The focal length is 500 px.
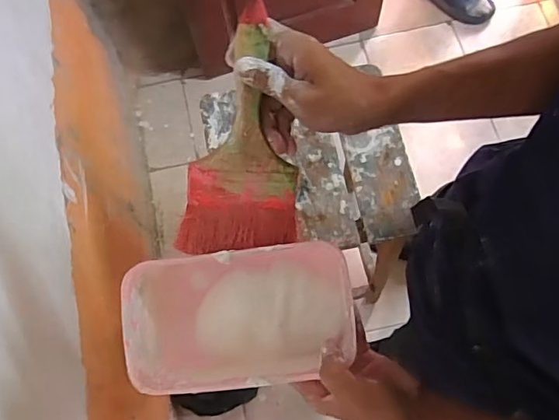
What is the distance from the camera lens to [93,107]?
4.033 ft

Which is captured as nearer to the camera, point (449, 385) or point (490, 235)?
point (490, 235)

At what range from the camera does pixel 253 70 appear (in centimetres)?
38.4

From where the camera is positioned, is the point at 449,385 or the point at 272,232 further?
the point at 449,385

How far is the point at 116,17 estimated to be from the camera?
1.44 meters

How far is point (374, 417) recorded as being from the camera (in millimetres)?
401

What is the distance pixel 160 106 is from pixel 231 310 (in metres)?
1.32

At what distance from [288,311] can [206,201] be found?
0.13 m

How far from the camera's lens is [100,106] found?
4.093 ft

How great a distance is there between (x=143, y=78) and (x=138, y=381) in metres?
1.44

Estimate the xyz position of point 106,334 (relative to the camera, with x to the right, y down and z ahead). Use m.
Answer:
(-0.316, 0.227, 0.920)

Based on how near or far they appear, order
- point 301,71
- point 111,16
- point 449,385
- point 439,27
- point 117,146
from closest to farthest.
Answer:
point 301,71 < point 449,385 < point 117,146 < point 111,16 < point 439,27

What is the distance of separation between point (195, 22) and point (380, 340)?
1.06m

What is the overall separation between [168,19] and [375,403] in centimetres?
140.7

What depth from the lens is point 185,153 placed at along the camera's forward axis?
159.4 centimetres

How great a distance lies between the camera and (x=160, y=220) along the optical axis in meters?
1.52

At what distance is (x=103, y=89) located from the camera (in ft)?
4.13

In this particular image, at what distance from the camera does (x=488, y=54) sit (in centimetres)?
42.4

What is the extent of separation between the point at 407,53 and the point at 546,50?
1410mm

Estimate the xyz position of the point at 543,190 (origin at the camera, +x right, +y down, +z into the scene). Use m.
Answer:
(0.186, -0.013, 0.355)

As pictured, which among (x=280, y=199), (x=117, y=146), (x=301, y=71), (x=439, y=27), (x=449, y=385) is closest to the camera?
(x=301, y=71)

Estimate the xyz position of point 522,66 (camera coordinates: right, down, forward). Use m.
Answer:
(0.196, -0.116, 0.406)

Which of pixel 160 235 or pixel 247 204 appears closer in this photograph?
pixel 247 204
